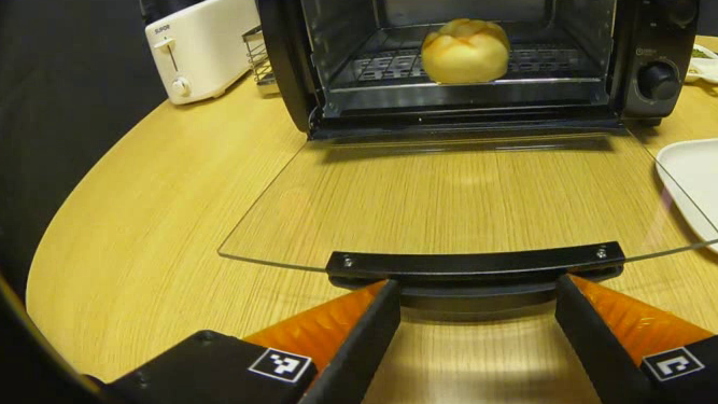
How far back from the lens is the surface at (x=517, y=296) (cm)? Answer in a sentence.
That's 14.2 centimeters.
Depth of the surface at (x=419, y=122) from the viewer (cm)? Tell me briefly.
Depth: 27.4 centimeters.
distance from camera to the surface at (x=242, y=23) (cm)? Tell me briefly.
Roughly 50.2 centimeters.
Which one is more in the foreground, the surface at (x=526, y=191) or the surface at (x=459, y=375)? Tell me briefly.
The surface at (x=459, y=375), it seems.
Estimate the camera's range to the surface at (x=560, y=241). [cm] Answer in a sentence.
The depth is 18.2 centimeters.
